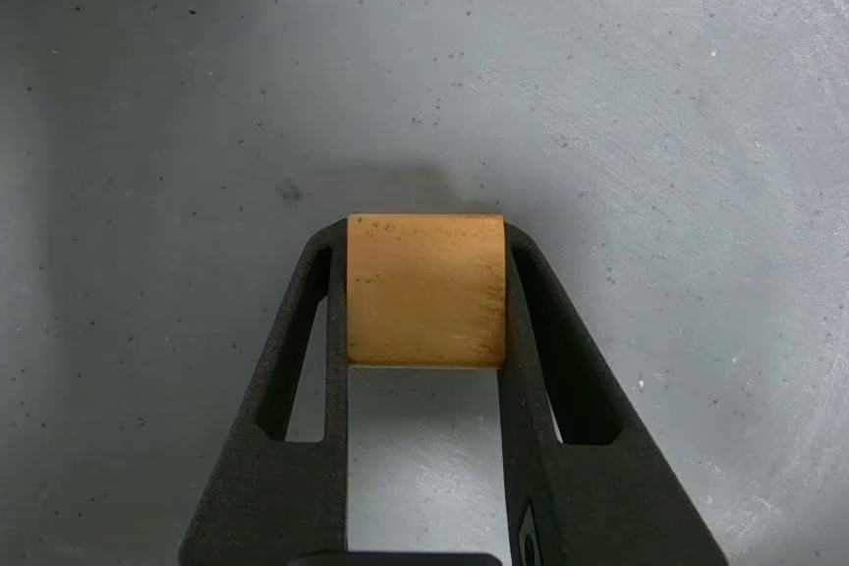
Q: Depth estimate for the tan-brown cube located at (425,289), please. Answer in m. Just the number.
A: 0.119
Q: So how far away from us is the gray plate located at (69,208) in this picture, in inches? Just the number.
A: 5.2
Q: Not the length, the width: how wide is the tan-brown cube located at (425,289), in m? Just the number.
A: 0.030
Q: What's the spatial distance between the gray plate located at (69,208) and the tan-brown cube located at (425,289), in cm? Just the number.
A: 7.6
